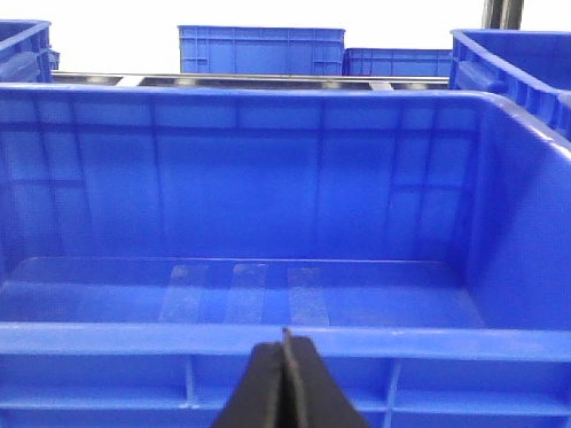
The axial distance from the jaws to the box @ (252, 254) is 38.1cm.
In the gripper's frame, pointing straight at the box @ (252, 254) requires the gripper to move down.
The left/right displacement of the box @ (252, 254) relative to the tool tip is 2.5cm to the left.
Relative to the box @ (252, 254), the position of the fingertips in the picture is lower.
